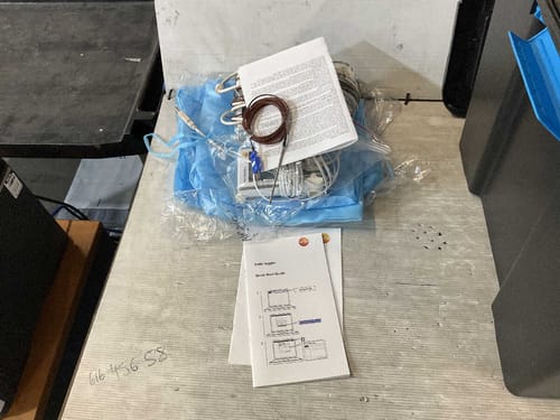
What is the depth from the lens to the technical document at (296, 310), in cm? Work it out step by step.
Edge pixels: (283, 238), (301, 382)
Actual size parallel to the image plane: about 19.4 cm
Size in pixels = sqrt((301 - 283)^2 + (382 - 238)^2) = 145 px
Focal length: about 470 px
Distance from the camera = focal length * actual size / size in pixels = 470 * 19.4 / 145 = 62.9 cm
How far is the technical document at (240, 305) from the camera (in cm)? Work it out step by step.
Edge pixels: (339, 228), (229, 363)
Actual size parallel to the image plane: about 23.7 cm
Size in pixels = sqrt((339 - 229)^2 + (363 - 228)^2) = 174 px
Distance from the camera = focal length * actual size / size in pixels = 470 * 23.7 / 174 = 64.0 cm
